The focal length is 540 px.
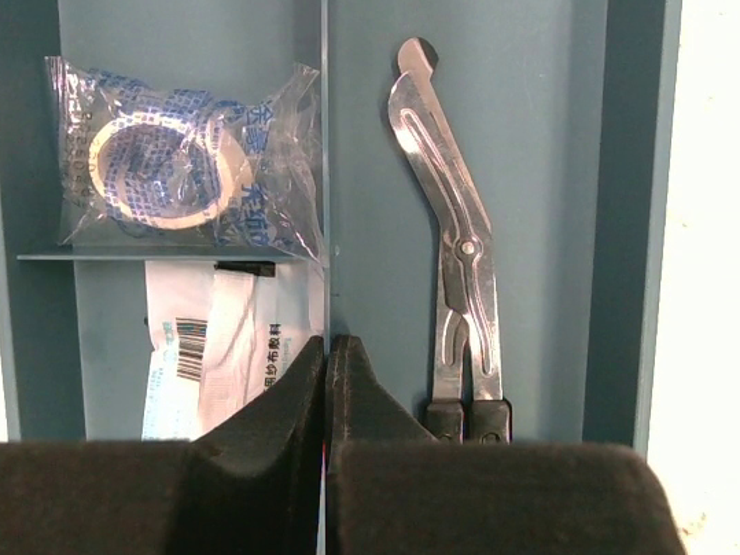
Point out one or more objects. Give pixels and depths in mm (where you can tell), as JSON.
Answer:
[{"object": "clear packet", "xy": [181, 172]}, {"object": "shallow tray", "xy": [628, 193], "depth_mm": 142}, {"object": "white packet", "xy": [223, 350], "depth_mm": 149}]

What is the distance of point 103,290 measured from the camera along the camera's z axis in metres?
0.157

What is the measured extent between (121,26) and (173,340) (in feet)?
0.293

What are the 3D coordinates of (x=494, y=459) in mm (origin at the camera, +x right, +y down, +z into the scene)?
(8, 11, 33)

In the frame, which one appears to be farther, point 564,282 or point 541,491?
point 564,282

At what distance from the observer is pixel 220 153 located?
13.5cm

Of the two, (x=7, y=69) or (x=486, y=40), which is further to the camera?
(x=486, y=40)

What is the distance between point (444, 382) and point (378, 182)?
0.201 ft

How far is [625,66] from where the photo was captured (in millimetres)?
143

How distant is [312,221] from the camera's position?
0.135 m

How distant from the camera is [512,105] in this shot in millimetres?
151

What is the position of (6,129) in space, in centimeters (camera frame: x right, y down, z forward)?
(-8.8, -3.6, 12.7)

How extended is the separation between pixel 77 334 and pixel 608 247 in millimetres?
156

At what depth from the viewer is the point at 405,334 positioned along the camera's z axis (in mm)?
158

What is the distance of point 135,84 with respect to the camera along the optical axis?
0.140 m

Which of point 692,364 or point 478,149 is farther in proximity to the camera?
point 692,364

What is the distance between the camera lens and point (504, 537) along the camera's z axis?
0.098ft

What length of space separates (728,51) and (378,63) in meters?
0.127
